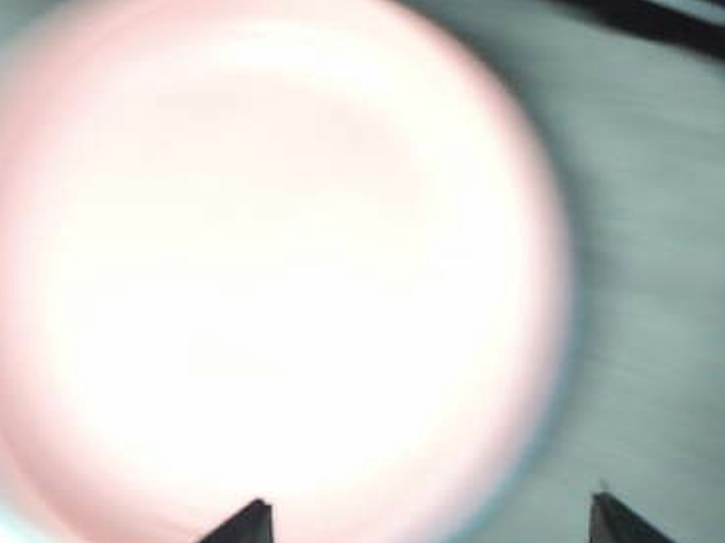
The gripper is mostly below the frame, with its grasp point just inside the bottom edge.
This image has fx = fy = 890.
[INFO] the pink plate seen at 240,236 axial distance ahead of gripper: 198 mm
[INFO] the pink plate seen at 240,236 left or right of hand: left
